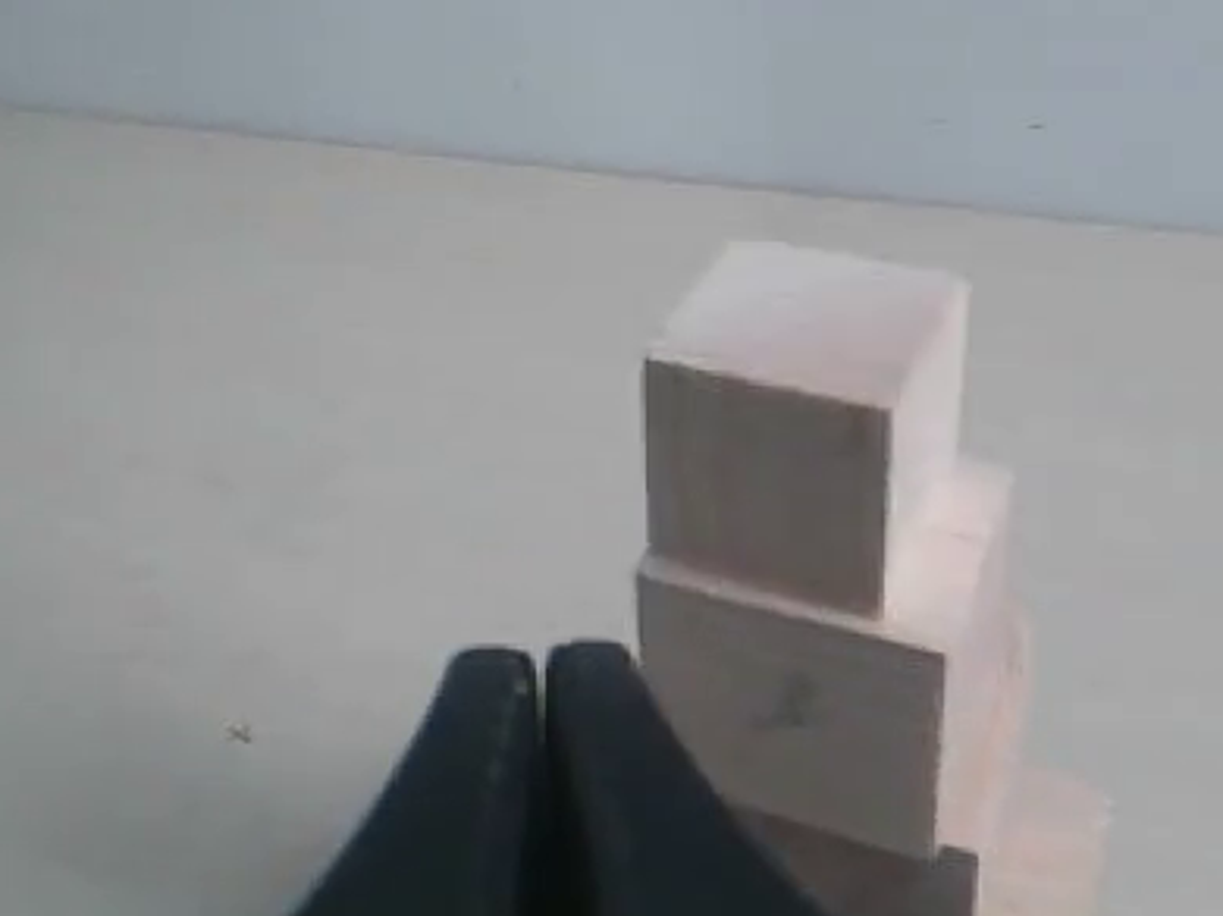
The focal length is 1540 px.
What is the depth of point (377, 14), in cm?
76.3
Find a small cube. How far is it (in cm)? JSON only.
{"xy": [810, 368], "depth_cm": 21.7}
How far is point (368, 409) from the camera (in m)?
0.61
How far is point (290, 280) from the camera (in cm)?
70.2
